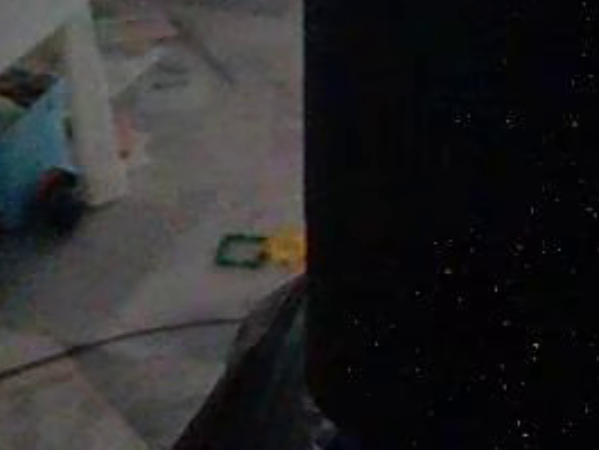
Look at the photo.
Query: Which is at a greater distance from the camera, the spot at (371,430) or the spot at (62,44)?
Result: It would be the spot at (62,44).
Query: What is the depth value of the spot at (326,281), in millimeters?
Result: Approximately 61 mm.
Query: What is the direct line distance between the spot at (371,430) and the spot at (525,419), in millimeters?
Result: Approximately 10 mm.
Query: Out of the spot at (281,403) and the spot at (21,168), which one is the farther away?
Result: The spot at (21,168) is more distant.
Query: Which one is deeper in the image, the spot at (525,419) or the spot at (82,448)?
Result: The more distant is the spot at (82,448).
